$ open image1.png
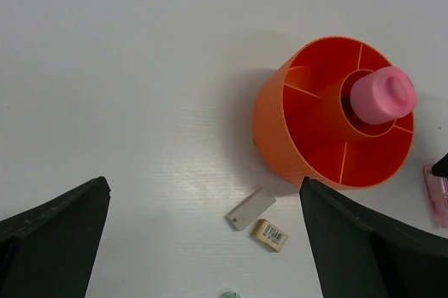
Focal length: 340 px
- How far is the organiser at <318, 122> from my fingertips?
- roughly 189mm
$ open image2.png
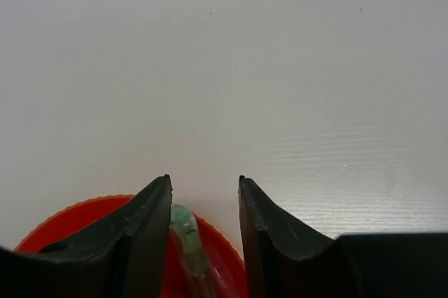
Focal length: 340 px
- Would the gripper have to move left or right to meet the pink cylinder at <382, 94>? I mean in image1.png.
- right
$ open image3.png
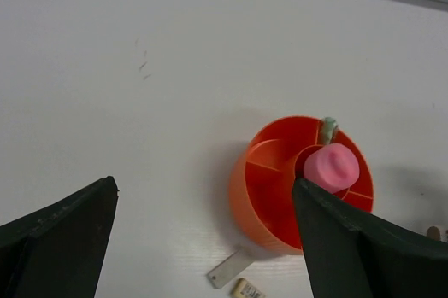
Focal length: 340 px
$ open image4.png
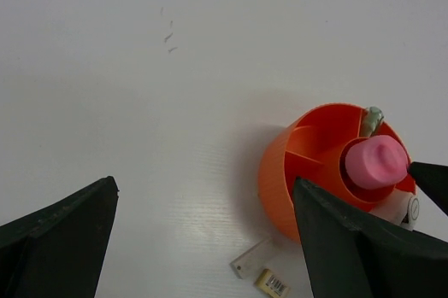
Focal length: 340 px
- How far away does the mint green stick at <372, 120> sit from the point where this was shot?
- roughly 346mm
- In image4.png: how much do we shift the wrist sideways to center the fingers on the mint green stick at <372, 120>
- 167mm to the right
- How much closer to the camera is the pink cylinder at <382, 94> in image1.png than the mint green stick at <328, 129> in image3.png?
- 113mm
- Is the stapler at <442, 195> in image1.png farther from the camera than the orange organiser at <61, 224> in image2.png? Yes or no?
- yes
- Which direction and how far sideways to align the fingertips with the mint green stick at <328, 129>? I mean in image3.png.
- 130mm to the right
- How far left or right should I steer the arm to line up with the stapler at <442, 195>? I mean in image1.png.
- 295mm to the right
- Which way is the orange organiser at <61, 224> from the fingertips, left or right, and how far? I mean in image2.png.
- 81mm to the left
